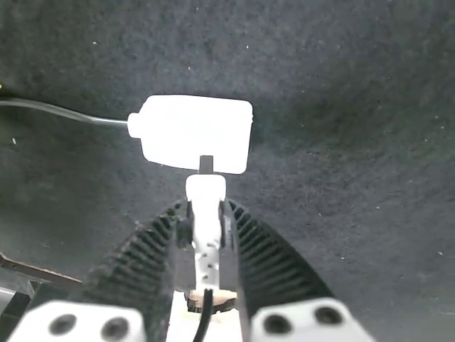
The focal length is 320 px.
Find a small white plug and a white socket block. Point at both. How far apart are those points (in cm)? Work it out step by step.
Small white plug: at (205, 206), depth ≈ 12.9 cm
White socket block: at (195, 135), depth ≈ 13.9 cm
Difference in the image plane ≈ 3.0 cm
Depth difference = 13.9 - 12.9 = 1.0 cm
Straight-line distance = √(difference in the image plane² + depth difference²) = √(3.0² + 1.0²) = 3.2 cm
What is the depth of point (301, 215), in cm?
19.0
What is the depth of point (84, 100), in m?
0.152
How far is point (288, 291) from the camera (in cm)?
8.6
